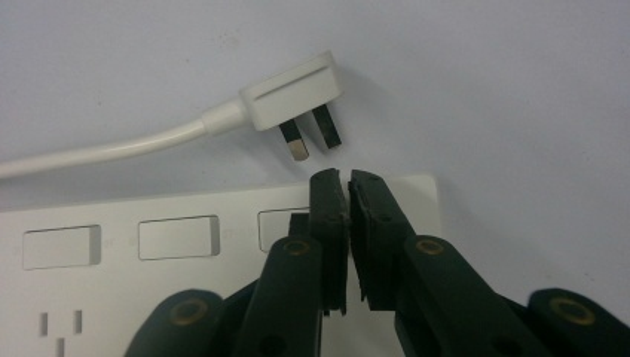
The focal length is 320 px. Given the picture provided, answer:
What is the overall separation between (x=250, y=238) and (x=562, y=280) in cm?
12.0

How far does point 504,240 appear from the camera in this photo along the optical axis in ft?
0.418

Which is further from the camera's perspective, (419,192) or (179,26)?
(179,26)

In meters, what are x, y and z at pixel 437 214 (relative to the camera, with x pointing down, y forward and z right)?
(0.012, 0.108, 0.041)

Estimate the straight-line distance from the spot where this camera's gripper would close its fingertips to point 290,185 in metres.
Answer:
0.018

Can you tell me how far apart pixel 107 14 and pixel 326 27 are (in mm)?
106

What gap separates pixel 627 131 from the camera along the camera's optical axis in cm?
12.8

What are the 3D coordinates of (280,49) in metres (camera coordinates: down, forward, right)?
(-0.058, 0.145, -0.015)

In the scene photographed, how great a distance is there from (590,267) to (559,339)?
0.099 m

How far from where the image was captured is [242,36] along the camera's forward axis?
147 millimetres

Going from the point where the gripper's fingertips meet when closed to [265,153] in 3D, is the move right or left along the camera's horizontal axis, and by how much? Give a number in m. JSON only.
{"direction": "left", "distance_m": 0.030}

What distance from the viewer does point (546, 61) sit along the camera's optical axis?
13.4cm

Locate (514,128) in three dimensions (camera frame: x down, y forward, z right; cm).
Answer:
(-2.1, 13.2, 8.3)

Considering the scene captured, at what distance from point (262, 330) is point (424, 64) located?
0.127m

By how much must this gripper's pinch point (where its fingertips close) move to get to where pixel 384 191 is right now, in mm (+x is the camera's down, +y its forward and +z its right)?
(-5, -25, 10)

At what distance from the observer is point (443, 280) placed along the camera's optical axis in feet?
0.198

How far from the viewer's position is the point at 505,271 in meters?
0.126

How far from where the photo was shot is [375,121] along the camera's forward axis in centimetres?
13.7

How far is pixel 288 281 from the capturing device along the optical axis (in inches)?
2.40

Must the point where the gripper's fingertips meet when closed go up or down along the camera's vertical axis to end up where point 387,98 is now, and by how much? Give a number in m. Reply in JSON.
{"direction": "up", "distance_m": 0.043}

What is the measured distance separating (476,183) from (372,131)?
4.7 centimetres

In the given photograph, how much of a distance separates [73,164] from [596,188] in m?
0.207

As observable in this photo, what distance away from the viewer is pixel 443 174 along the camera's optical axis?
5.21 inches

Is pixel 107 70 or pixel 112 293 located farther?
pixel 107 70
